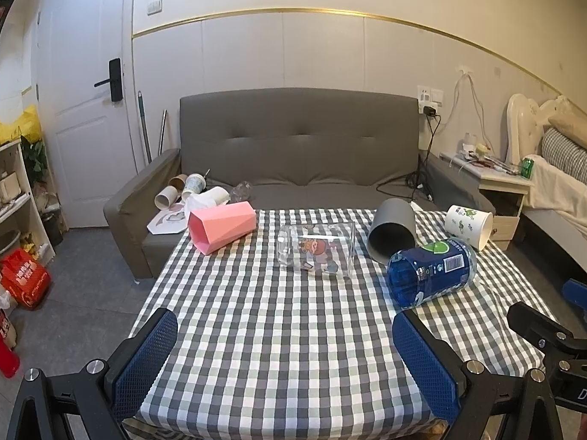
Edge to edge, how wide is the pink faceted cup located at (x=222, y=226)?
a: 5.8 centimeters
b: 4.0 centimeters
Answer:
a
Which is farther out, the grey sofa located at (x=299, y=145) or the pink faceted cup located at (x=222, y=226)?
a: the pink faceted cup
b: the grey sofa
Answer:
b
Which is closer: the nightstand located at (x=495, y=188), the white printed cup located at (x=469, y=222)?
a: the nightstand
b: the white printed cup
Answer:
b
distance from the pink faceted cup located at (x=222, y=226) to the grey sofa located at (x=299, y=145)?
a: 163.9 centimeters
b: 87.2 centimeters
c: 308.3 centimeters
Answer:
b
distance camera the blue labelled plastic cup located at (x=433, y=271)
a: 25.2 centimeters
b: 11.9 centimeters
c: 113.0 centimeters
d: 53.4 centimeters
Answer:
a
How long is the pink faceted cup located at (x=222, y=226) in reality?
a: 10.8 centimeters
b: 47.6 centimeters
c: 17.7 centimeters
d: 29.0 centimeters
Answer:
a
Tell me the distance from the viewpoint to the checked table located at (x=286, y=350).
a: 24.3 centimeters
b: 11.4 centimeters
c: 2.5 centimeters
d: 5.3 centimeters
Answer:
a
